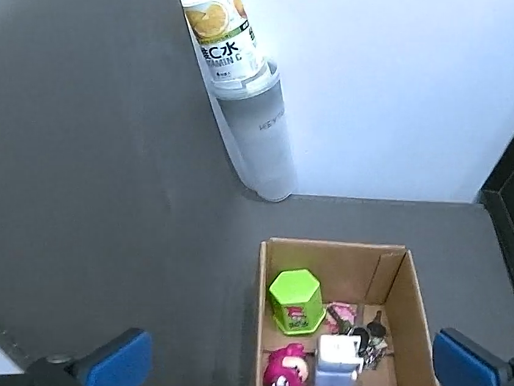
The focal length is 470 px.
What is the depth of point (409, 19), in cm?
48.5
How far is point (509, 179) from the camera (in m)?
0.642
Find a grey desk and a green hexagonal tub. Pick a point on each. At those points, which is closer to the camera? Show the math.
Grey desk: at (451, 233), depth: about 61.7 cm
Green hexagonal tub: at (295, 300), depth: about 46.1 cm
Depths: 46.1 < 61.7
Answer: green hexagonal tub
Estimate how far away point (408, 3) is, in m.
0.470
